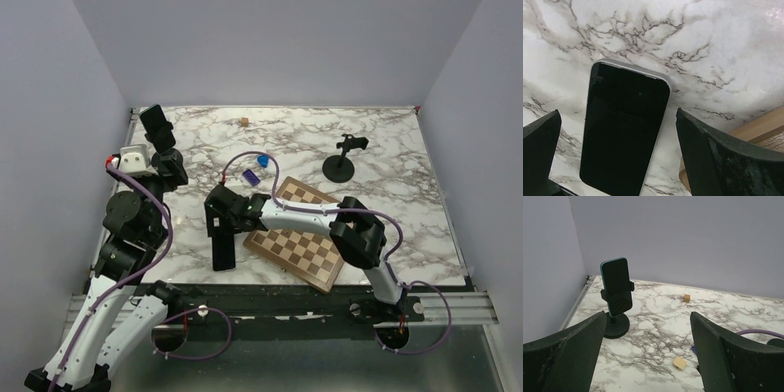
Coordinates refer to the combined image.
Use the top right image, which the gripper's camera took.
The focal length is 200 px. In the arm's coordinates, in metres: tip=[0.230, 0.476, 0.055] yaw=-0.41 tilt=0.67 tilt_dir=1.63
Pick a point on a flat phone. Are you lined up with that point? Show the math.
Flat phone: pixel (624, 142)
Going straight down, the gripper lands at: (629, 104)
Error right in the image ≈ -0.005 m
Error up in the image ≈ -0.040 m
Image right, in the arm's axes = (cos(yaw), sin(yaw)) = (cos(-0.41), sin(-0.41)) = (0.917, -0.399)
Image up, in the arm's axes = (-sin(yaw), cos(yaw)) = (0.399, 0.917)
Move = error right · image right + error up · image up = -0.005 · (0.917, -0.399) + (-0.040) · (0.399, 0.917) = (-0.021, -0.035) m
Goal = tip + move = (0.230, 0.476) + (-0.021, -0.035) = (0.209, 0.441) m
Distance to move = √((-0.021)² + (-0.035)²) = 0.041 m
Lined up (within 0.02 m)? 0.041 ≥ 0.02, so no
